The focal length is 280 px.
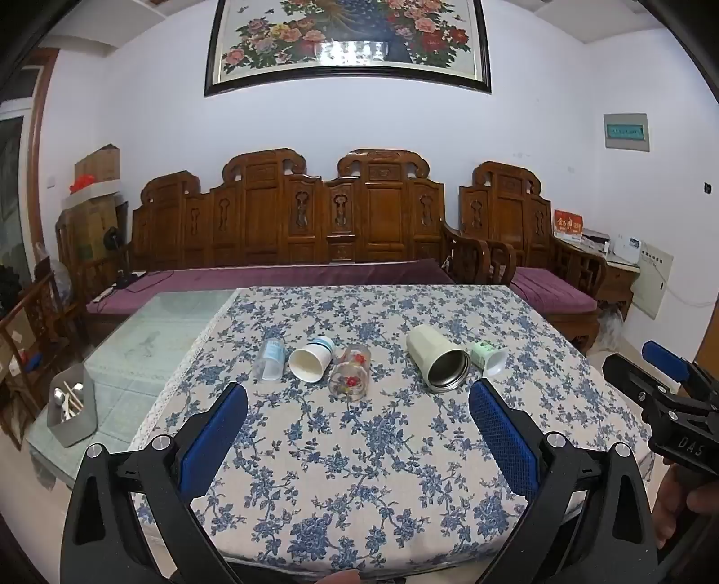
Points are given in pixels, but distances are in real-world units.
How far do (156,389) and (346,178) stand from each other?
138.9cm

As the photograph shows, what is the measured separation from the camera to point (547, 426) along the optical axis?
0.369 meters

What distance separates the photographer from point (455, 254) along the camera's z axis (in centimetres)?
129.6

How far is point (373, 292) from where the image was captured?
34.73 inches

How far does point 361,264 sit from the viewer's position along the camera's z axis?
1472 millimetres

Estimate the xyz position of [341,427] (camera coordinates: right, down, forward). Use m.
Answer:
(-0.028, 0.194, 0.406)

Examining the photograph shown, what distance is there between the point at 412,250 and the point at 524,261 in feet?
2.498

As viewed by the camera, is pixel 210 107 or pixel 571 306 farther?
pixel 210 107

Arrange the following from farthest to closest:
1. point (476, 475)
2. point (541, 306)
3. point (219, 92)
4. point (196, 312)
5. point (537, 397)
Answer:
point (219, 92), point (541, 306), point (196, 312), point (537, 397), point (476, 475)

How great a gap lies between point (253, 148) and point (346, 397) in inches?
61.11

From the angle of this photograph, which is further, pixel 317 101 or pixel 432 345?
pixel 317 101

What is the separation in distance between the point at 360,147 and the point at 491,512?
165.6 cm

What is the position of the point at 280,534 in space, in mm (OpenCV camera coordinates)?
(-95, 277, 238)

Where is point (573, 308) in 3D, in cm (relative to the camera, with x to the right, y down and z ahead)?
(103.1, 1.5, 103.9)

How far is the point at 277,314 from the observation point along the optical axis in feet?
2.427

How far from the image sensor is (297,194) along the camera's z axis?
145.9 centimetres

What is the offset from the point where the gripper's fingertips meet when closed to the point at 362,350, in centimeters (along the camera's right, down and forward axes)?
(0.7, 4.9, 38.1)

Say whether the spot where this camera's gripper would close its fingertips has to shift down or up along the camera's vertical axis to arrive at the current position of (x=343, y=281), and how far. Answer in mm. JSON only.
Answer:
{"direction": "up", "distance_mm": 146}

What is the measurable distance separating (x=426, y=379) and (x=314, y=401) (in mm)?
199

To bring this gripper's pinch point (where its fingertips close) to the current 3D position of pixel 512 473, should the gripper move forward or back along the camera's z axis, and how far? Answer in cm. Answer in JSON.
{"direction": "back", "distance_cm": 6.2}

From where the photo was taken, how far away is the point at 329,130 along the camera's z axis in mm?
1356

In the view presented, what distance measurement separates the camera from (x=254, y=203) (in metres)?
1.459

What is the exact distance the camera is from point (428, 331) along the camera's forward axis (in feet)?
1.742

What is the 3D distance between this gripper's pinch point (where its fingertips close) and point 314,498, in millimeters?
275

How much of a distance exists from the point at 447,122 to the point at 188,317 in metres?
1.658

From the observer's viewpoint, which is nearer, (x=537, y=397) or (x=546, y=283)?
(x=537, y=397)

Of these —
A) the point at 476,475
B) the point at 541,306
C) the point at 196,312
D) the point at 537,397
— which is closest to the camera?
the point at 476,475
